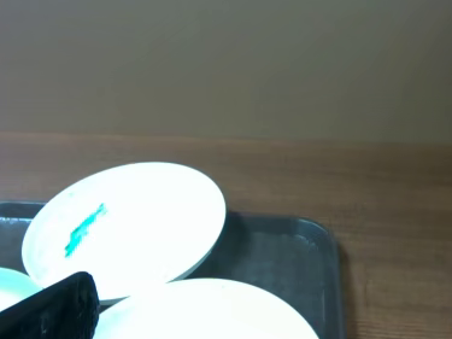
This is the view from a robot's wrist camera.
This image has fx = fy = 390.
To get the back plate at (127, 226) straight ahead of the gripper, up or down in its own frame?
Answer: Down.
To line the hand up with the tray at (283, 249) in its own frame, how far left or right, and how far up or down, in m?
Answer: 0.004 m to the left; 0.180 m down.
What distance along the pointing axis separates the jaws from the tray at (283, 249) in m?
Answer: About 0.239 m.
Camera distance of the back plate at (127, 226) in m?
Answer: About 0.407 m.
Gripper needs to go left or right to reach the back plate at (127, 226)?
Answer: Left.
